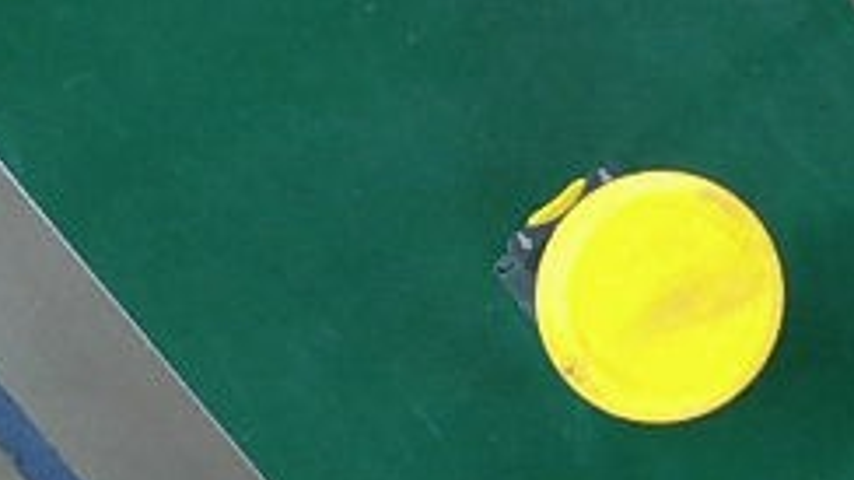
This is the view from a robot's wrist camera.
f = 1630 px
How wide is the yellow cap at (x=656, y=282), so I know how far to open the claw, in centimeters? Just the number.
4.2
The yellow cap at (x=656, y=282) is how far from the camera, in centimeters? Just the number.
27.8
